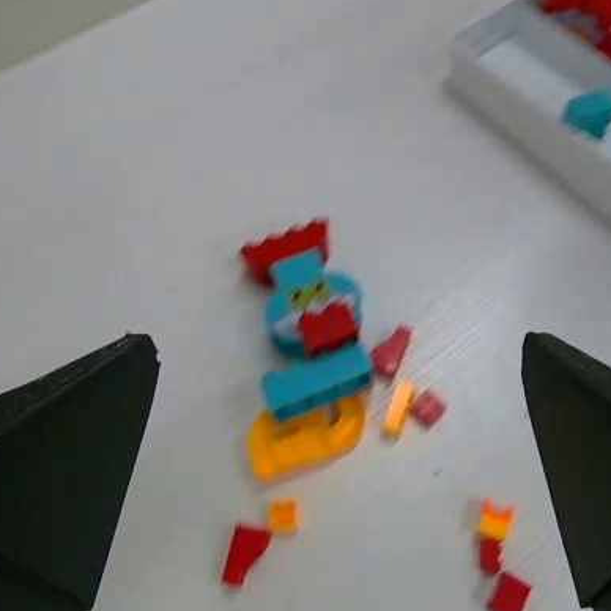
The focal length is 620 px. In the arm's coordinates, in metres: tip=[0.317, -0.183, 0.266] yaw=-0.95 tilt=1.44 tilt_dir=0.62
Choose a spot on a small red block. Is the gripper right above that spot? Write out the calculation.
Small red block: at (509, 594)
Where the gripper would land: (352, 528)
Gap right in the image: about 0.085 m
Gap up in the image: about -0.036 m
Image right, in the arm's axes = (cos(yaw), sin(yaw)) = (cos(-0.95), sin(-0.95)) = (0.582, -0.813)
Image up, in the arm's axes = (-sin(yaw), cos(yaw)) = (0.813, 0.582)
Move = gap right * image right + gap up * image up = 0.085 * (0.582, -0.813) + (-0.036) * (0.813, 0.582) = (0.020, -0.090) m
Goal = tip + move = (0.317, -0.183) + (0.020, -0.090) = (0.337, -0.273) m
Distance to move = sqrt(0.020^2 + (-0.090)^2) = 0.092 m
Lined up (within 0.02 m)? 0.092 >= 0.02, so no
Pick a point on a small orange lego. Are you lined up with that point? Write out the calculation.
Small orange lego: at (496, 522)
Where the gripper would land: (352, 528)
Gap right in the image: about 0.082 m
Gap up in the image: about 0.001 m
Image right, in the arm's axes = (cos(yaw), sin(yaw)) = (cos(-0.95), sin(-0.95)) = (0.582, -0.813)
Image up, in the arm's axes = (-sin(yaw), cos(yaw)) = (0.813, 0.582)
Move = gap right * image right + gap up * image up = 0.082 * (0.582, -0.813) + 0.001 * (0.813, 0.582) = (0.049, -0.066) m
Goal = tip + move = (0.317, -0.183) + (0.049, -0.066) = (0.366, -0.249) m
Distance to move = sqrt(0.049^2 + (-0.066)^2) = 0.082 m
Lined up (within 0.02 m)? 0.082 >= 0.02, so no
